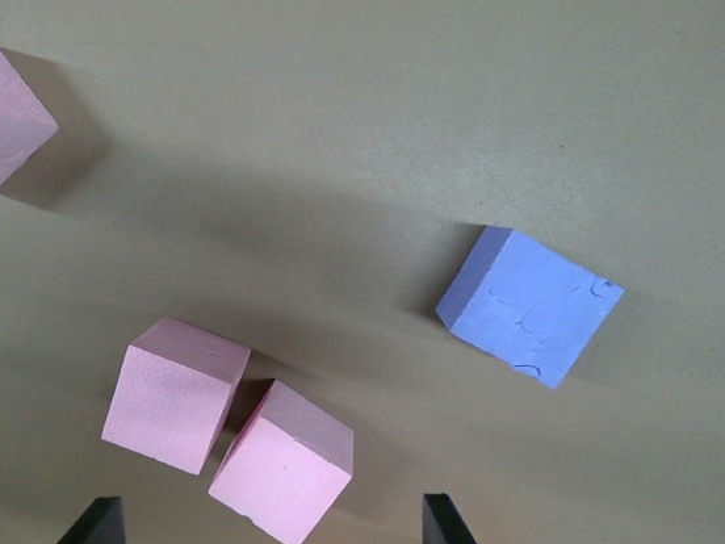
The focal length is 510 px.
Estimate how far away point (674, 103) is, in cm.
27.3
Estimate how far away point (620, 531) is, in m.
0.33
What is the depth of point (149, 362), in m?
0.27
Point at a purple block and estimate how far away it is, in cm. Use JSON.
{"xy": [522, 302], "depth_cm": 24.7}
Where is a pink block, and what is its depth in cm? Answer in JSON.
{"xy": [288, 465], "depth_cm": 27.9}
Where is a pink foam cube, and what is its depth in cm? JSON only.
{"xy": [180, 371], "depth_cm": 27.0}
